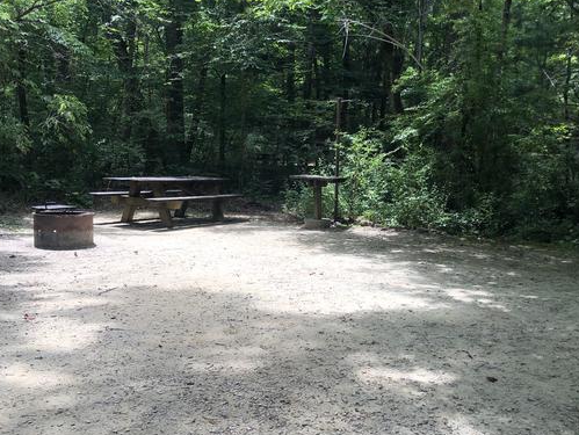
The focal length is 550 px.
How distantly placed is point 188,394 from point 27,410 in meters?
0.77

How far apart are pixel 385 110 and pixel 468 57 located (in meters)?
7.43

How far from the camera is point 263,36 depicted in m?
14.4

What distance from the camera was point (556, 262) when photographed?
7.12 meters

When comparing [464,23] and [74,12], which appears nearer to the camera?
[464,23]

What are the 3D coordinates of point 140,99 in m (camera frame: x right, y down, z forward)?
(-4.21, -3.35, 15.76)

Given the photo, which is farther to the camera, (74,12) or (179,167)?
(179,167)

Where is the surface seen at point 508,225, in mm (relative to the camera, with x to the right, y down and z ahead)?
(3901, 148, 9744)

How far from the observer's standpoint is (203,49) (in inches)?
596

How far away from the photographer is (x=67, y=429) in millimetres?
2436

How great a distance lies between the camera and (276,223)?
11388 mm

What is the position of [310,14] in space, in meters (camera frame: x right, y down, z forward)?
(0.62, -6.04, 16.57)

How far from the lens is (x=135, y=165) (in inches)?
574

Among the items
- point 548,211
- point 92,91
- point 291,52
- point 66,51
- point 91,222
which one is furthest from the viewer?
point 291,52

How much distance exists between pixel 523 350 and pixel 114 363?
8.69 ft

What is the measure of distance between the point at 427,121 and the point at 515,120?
1.56 m

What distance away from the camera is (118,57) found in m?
16.4

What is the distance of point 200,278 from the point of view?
18.9ft

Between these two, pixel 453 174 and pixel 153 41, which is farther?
pixel 153 41

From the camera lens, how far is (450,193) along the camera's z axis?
1021 cm

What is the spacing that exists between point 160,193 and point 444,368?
26.3 feet

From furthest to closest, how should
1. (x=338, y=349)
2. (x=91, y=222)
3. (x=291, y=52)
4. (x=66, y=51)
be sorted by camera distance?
(x=291, y=52)
(x=66, y=51)
(x=91, y=222)
(x=338, y=349)

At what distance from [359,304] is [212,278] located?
171 cm
